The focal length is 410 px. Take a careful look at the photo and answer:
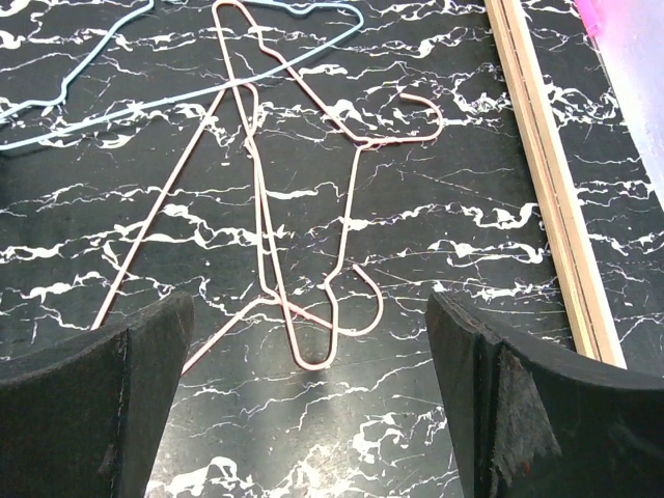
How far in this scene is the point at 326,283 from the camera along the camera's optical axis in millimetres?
362

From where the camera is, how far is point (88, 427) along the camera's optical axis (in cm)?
8.1

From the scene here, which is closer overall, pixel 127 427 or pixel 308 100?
pixel 127 427

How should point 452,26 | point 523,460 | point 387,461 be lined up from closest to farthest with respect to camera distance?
1. point 523,460
2. point 387,461
3. point 452,26

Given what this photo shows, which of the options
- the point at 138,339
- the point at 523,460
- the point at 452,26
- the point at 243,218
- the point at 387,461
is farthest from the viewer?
the point at 452,26

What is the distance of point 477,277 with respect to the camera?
39.1cm

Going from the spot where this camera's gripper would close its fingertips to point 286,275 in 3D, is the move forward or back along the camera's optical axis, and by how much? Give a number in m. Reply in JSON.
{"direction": "forward", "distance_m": 0.212}

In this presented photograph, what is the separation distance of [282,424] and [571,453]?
0.947ft

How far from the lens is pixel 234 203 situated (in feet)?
1.227

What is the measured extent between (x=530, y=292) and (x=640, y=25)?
14.44 inches

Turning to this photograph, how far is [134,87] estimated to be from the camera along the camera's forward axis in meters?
0.394

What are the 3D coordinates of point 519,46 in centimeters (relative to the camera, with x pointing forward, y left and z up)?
(44.0, -20.3, 22.5)

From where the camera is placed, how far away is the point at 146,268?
1.130 ft

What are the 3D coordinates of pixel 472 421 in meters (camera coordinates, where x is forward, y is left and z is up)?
(0.106, -0.037, -0.044)

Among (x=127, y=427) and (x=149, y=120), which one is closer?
(x=127, y=427)

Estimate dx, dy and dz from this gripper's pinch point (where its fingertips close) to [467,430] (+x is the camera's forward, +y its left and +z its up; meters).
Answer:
(-0.039, -0.045, -0.032)

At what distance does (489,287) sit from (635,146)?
0.274 m

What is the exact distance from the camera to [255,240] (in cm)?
36.7

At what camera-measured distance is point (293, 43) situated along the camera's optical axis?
44.0 cm

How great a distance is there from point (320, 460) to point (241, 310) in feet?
0.442

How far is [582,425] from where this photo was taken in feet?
0.206

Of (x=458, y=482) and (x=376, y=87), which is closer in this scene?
(x=458, y=482)

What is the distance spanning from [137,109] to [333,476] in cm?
37.1

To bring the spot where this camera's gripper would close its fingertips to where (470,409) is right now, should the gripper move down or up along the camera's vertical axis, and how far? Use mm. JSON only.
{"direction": "down", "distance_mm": 25}

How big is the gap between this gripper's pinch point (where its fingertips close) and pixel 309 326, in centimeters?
20.7

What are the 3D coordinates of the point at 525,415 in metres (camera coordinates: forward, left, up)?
(0.080, -0.038, -0.032)

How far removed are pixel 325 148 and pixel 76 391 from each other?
35.7 centimetres
